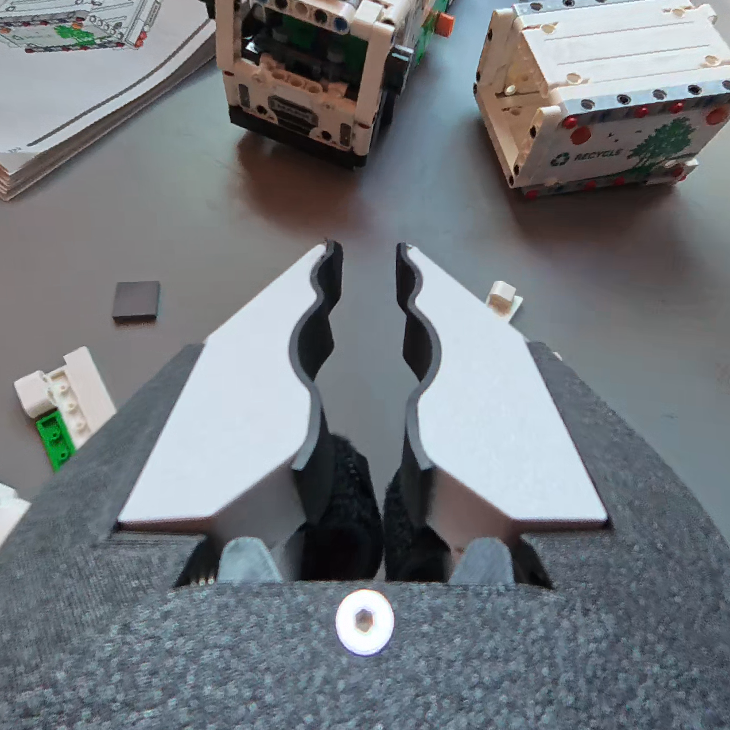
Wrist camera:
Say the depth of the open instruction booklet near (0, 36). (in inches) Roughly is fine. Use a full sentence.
From where the picture was taken, the open instruction booklet near (0, 36) is about 8 inches away.
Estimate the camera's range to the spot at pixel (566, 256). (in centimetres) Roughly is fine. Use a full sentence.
The spot at pixel (566, 256) is at a depth of 22 centimetres.
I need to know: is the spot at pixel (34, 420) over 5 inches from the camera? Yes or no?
yes
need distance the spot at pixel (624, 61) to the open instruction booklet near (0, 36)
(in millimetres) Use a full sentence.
The actual distance between the spot at pixel (624, 61) and the open instruction booklet near (0, 36) is close to 302 millimetres.
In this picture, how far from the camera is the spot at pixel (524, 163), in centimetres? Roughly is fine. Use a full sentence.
The z-distance from the camera to the spot at pixel (524, 163) is 20 centimetres.
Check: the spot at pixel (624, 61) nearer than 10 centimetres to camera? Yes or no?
no
